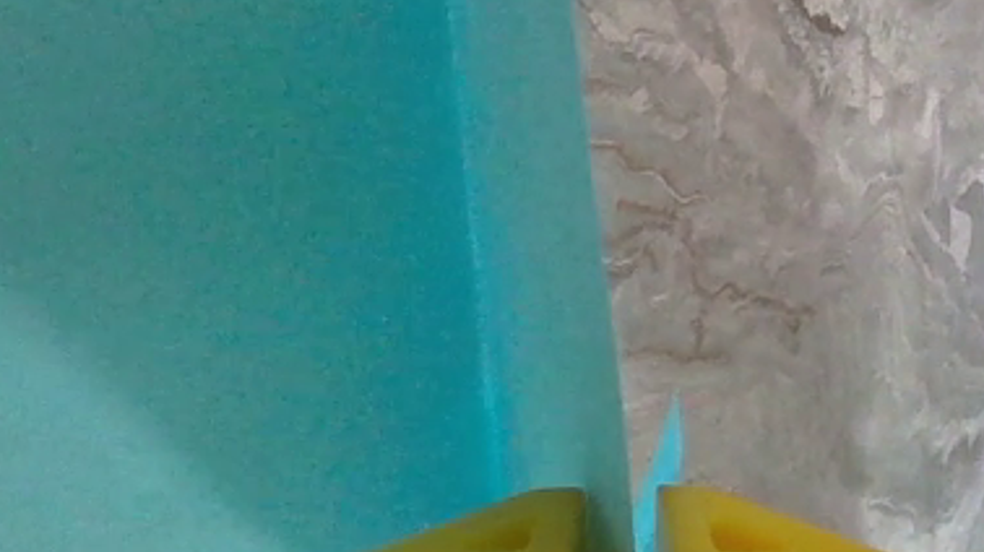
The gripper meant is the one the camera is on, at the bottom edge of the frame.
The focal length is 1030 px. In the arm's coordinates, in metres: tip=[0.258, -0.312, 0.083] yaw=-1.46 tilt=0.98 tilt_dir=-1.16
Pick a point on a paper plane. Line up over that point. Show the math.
Paper plane: at (149, 183)
Where the gripper would land: (242, 393)
Offset right in the picture ≈ -0.008 m
Offset up in the picture ≈ 0.028 m
Picture right, in the arm's axes = (cos(yaw), sin(yaw)) = (cos(-1.46), sin(-1.46)) = (0.111, -0.994)
Picture up, in the arm's axes = (-sin(yaw), cos(yaw)) = (0.994, 0.111)
Move = offset right · picture right + offset up · picture up = -0.008 · (0.111, -0.994) + 0.028 · (0.994, 0.111) = (0.027, 0.011) m
Target = tip + move = (0.258, -0.312) + (0.027, 0.011) = (0.285, -0.301) m
Length of the move = √(0.027² + 0.011²) = 0.029 m
Lined up to begin with (within 0.02 m)? 0.029 ≥ 0.02, so no
